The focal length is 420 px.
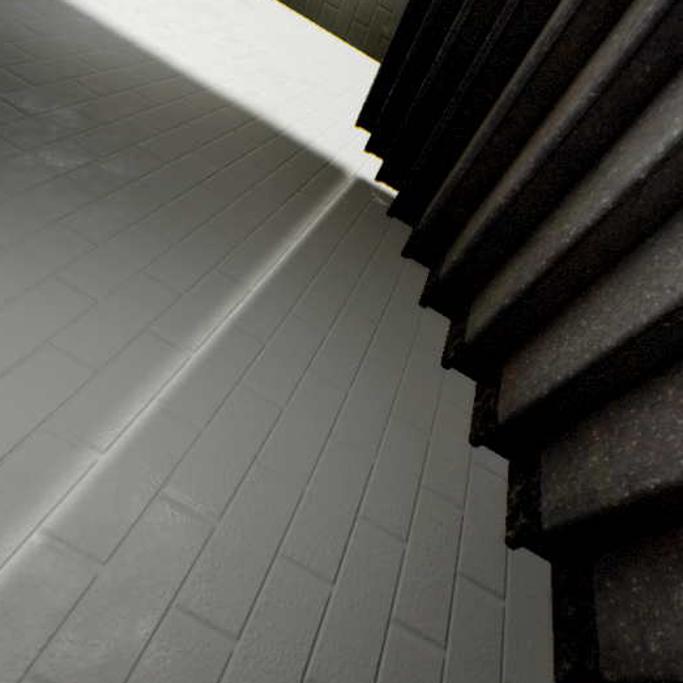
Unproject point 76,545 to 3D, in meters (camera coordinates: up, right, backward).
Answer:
(-0.45, -0.58, -0.89)

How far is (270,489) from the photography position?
1.14 meters

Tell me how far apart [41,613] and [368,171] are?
101 inches

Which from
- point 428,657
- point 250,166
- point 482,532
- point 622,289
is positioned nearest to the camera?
point 428,657

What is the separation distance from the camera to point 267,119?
2533mm

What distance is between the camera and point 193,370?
1273 millimetres

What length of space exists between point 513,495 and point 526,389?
0.37 meters

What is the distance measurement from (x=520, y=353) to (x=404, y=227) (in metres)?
1.11

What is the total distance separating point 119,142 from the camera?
1.82 meters

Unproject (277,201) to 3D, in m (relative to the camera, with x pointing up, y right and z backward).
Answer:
(0.68, -0.31, -2.03)

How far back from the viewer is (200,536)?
3.28ft

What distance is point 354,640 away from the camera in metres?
1.00

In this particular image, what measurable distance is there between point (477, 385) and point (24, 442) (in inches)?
60.5

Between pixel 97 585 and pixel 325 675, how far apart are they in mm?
541

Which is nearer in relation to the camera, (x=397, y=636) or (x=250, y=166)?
(x=397, y=636)

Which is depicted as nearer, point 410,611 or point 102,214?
point 410,611

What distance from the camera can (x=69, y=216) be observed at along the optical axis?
145 centimetres

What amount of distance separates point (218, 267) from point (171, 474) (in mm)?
826

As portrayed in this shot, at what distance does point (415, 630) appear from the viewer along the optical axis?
1.07 metres

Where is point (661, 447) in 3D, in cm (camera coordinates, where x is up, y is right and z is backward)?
(-25, 77, -103)

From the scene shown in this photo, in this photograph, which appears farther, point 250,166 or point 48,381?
point 250,166

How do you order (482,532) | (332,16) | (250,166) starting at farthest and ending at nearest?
(332,16) > (250,166) > (482,532)

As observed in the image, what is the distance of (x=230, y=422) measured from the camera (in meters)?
1.21
